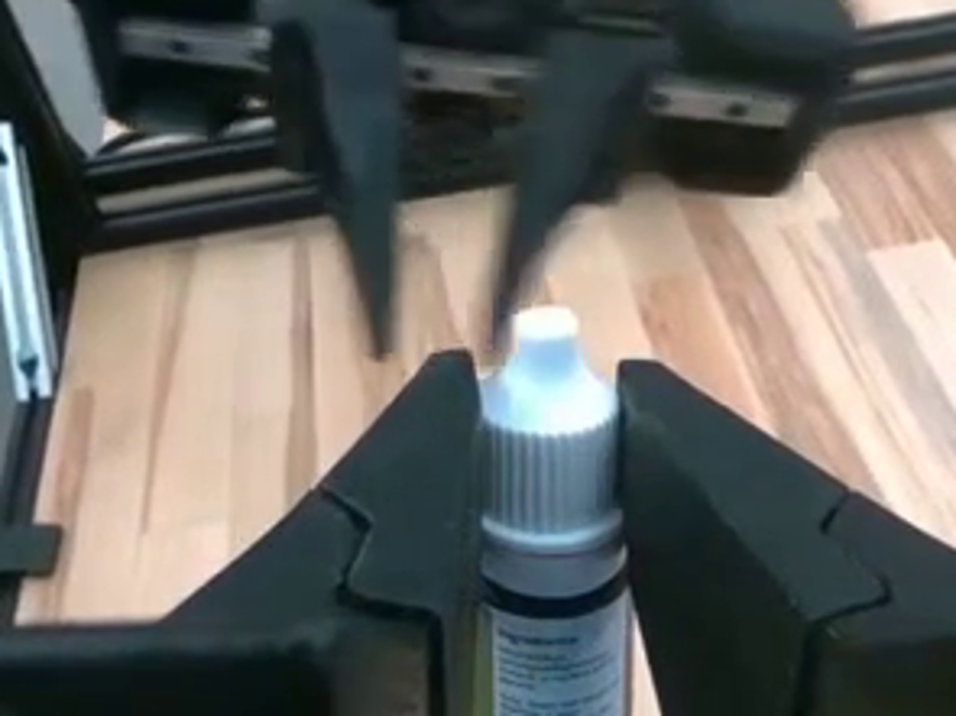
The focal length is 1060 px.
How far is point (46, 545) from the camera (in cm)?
49.9
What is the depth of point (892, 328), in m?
0.542
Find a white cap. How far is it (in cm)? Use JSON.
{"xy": [552, 409], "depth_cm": 9.8}
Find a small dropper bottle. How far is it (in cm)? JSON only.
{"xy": [552, 620], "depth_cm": 10.2}
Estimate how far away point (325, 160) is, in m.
0.250
